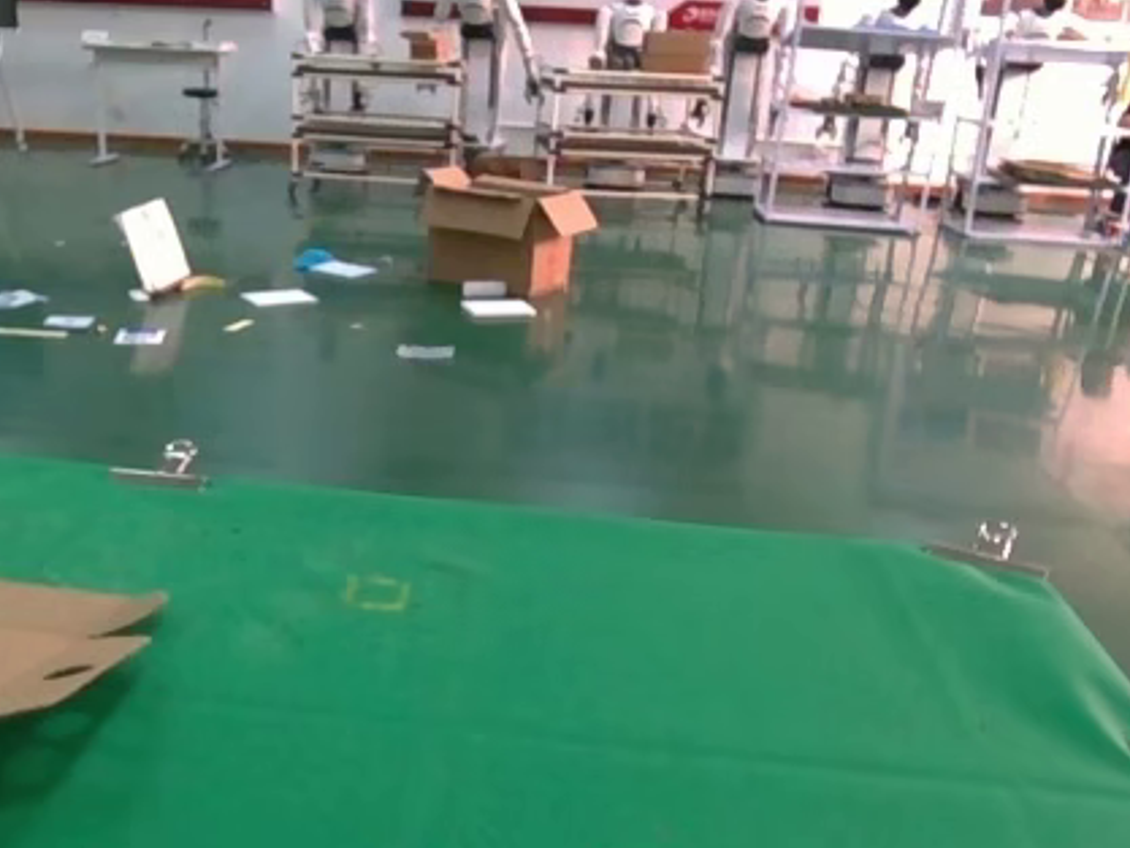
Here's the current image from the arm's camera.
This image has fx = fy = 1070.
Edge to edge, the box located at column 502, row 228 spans thirty-nine centimetres.
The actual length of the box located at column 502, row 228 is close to sixty-two centimetres.
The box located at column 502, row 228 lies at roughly four hundred twenty-one centimetres from the camera.
